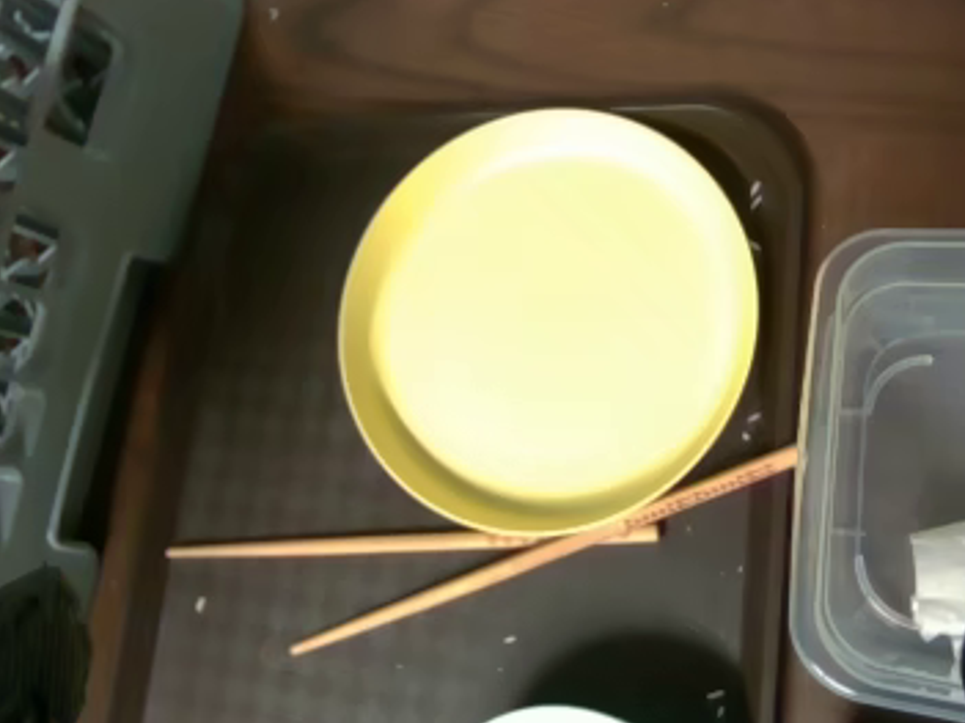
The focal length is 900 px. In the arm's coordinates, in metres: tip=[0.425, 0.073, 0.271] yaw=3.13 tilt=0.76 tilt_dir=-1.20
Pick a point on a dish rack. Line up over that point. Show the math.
Dish rack: at (103, 28)
Going straight down, the gripper lands at: (755, 589)
Offset right in the image ≈ -0.274 m
Offset up in the image ≈ 0.251 m
Image right, in the arm's axes = (cos(yaw), sin(yaw)) = (cos(3.13), sin(3.13)) = (-1.000, 0.012)
Image up, in the arm's axes = (-sin(yaw), cos(yaw)) = (-0.012, -1.000)
Move = offset right × image right + offset up × image up = -0.274 × (-1.000, 0.012) + 0.251 × (-0.012, -1.000) = (0.271, -0.254) m
Goal = tip + move = (0.425, 0.073) + (0.271, -0.254) = (0.696, -0.181) m
Length of the move = √(0.271² + (-0.254)²) = 0.371 m
Lined up already (within 0.02 m)? 0.371 ≥ 0.02, so no
